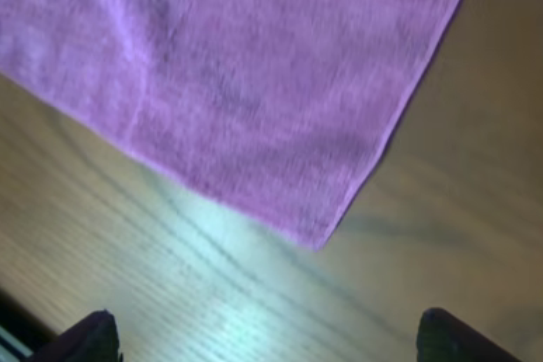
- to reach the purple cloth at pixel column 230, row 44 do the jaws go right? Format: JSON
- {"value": false}
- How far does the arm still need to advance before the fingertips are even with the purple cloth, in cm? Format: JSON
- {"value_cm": 20.7}
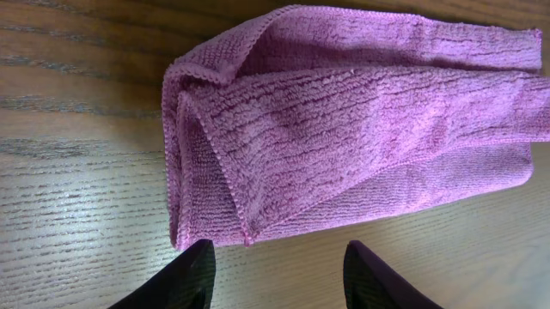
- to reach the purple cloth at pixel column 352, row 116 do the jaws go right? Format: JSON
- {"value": true}
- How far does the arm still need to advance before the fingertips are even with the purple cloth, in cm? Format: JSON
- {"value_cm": 6.3}
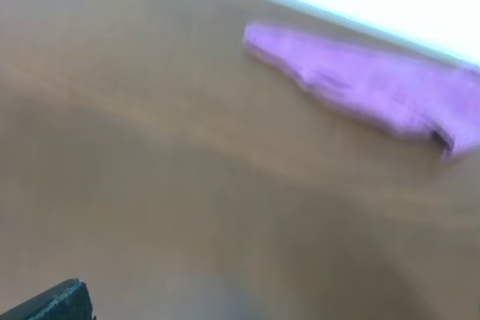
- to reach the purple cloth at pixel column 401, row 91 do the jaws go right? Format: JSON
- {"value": true}
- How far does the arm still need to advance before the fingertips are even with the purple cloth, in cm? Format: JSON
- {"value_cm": 39.2}
